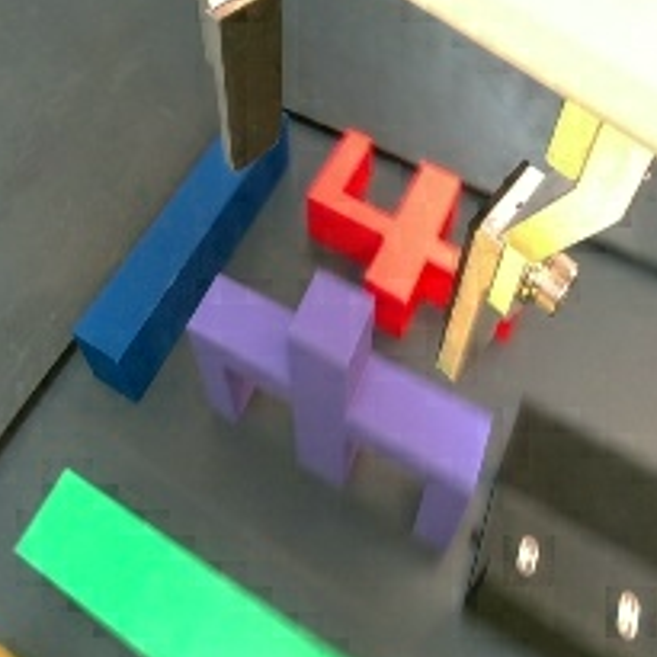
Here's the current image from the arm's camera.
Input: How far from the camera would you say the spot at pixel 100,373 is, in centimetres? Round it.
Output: 31
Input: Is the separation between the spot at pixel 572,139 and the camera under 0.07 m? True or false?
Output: false
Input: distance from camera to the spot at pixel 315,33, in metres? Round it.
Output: 0.43
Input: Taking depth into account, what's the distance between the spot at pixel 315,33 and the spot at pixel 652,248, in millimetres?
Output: 291
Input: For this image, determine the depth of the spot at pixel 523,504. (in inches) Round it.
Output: 11
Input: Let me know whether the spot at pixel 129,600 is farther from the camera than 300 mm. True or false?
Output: false
